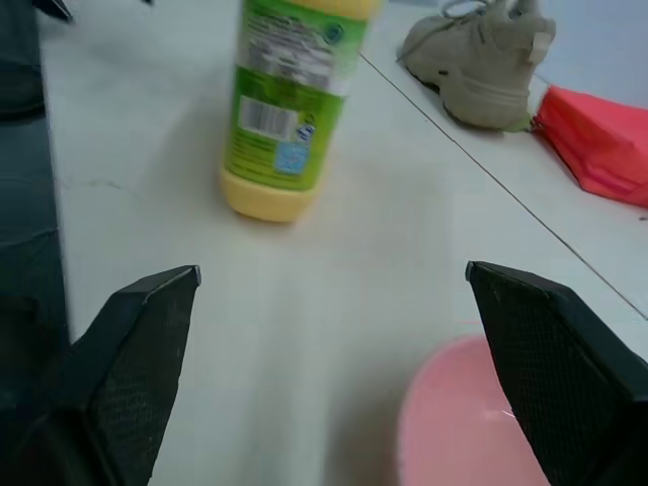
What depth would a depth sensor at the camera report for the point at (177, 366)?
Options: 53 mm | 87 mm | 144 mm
87 mm
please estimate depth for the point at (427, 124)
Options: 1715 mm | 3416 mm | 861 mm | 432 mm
432 mm
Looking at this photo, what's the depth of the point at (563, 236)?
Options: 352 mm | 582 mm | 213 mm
352 mm
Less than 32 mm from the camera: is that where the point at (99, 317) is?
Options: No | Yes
No
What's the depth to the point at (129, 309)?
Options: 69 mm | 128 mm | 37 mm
69 mm
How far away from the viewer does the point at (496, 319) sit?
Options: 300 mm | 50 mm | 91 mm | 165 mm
91 mm
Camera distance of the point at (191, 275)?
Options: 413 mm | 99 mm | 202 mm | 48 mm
99 mm
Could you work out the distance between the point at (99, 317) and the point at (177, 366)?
25 mm
